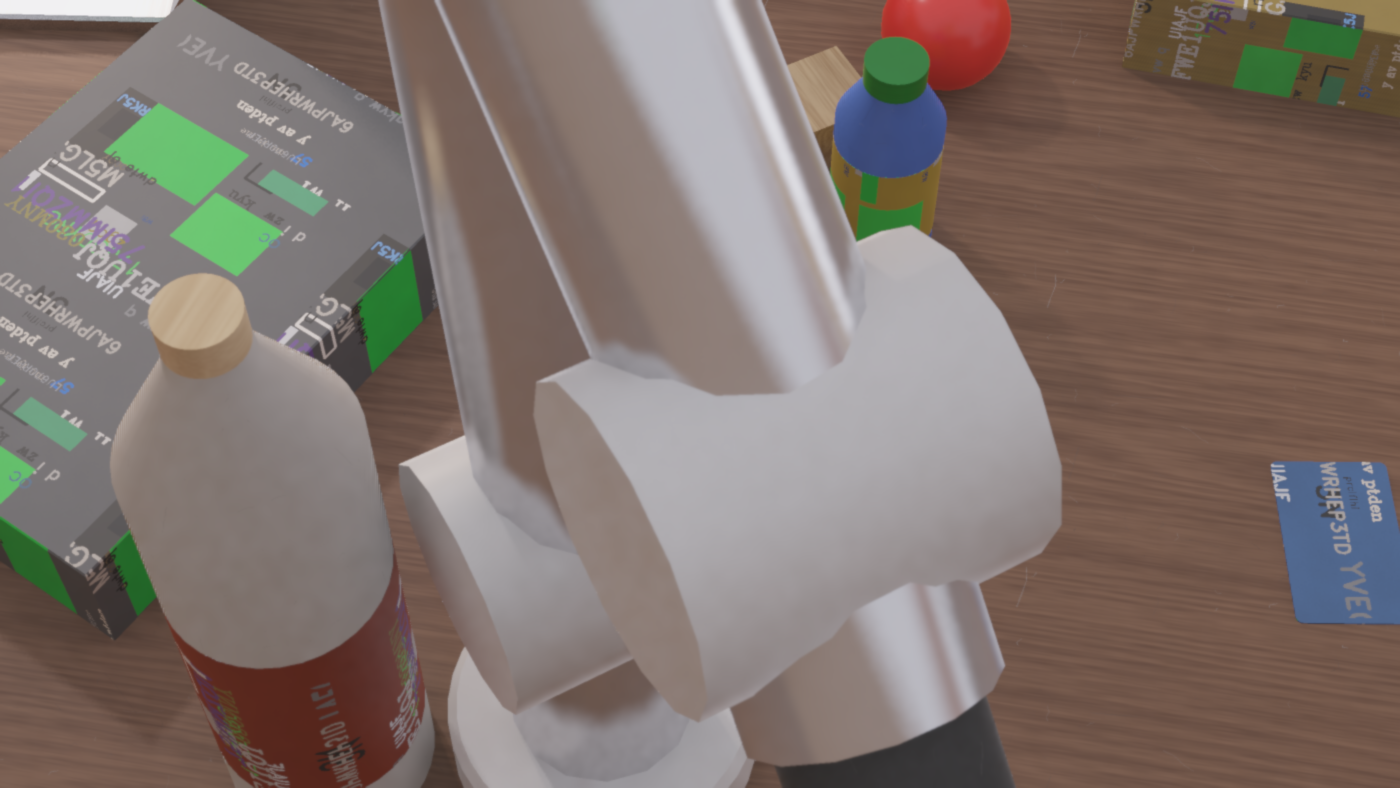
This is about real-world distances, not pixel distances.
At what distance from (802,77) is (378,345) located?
0.25 meters

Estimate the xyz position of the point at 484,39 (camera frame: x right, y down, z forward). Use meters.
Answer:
(-0.053, -0.087, 0.535)

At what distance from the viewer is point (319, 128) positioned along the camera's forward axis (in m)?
1.07

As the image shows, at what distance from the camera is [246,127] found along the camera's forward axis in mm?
1068

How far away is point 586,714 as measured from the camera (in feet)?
2.78

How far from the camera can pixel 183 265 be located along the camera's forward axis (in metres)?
1.02

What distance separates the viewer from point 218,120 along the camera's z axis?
1.07 meters

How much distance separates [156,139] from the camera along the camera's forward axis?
106.4 centimetres

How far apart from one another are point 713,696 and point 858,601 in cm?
4.4

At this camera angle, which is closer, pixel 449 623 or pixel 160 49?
pixel 449 623

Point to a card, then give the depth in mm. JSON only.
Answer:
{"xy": [1339, 541], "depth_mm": 1000}

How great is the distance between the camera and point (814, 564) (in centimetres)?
54.7

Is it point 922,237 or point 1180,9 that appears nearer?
point 922,237

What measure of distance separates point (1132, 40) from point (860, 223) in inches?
8.05

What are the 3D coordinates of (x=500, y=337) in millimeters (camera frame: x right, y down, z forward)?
(-61, -17, 666)

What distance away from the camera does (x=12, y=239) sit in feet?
3.37

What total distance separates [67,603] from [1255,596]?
0.53m
